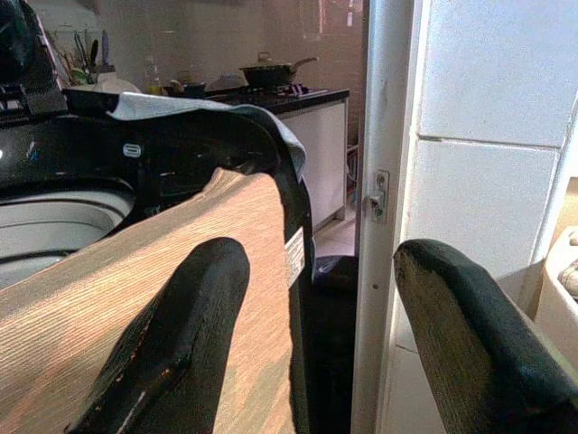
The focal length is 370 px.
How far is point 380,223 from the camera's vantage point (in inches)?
16.32

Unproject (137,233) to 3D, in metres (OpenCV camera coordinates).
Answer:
(-0.090, 0.009, 0.213)

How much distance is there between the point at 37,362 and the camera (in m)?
0.15

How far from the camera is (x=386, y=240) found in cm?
42.0

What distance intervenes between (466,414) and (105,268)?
165 mm

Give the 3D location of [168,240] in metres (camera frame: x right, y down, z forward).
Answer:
(-0.069, 0.013, 0.204)

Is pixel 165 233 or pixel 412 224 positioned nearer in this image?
pixel 165 233

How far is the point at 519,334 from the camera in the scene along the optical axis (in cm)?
6.1

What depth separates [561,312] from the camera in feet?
0.96

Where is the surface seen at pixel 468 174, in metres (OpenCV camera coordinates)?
(0.171, -0.041, 0.357)

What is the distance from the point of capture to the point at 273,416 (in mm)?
328

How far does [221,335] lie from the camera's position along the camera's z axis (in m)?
0.08

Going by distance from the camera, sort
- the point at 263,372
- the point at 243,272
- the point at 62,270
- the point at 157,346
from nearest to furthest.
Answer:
1. the point at 157,346
2. the point at 243,272
3. the point at 62,270
4. the point at 263,372

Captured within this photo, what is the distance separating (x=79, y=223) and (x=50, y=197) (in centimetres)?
5.3

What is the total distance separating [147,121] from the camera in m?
0.43

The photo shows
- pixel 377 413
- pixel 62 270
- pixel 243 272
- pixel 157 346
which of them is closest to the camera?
pixel 157 346

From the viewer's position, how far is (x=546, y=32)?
0.28 metres

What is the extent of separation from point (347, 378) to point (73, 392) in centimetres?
49.8

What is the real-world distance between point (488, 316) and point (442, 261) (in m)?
0.02

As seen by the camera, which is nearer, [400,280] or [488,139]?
[400,280]

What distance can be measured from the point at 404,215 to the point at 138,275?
0.966ft

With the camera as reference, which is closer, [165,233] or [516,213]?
[165,233]

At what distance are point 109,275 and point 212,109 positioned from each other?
0.840 feet
